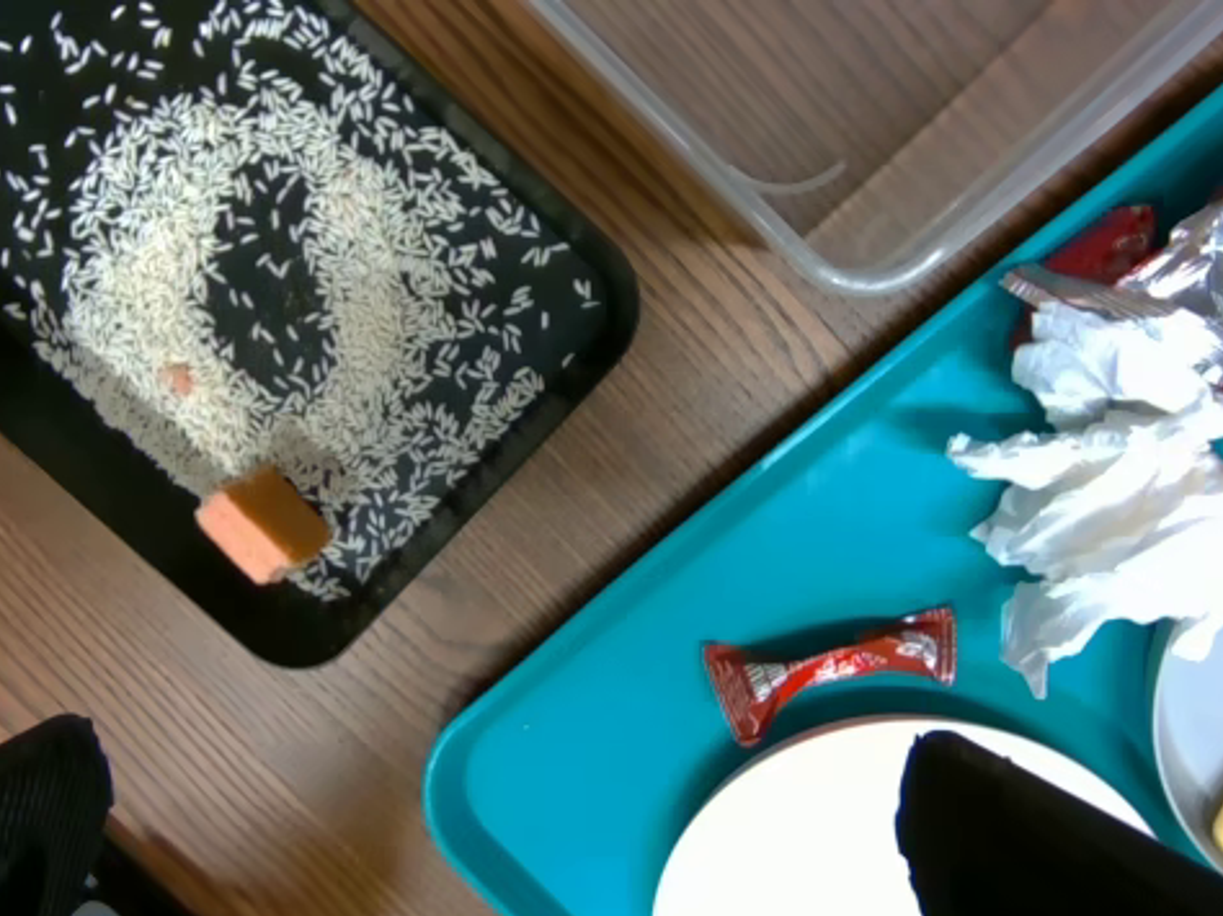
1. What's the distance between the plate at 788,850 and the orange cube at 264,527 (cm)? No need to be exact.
23 centimeters
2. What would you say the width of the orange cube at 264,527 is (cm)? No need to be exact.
4 centimeters
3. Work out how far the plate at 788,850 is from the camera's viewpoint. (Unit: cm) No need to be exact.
32 centimeters
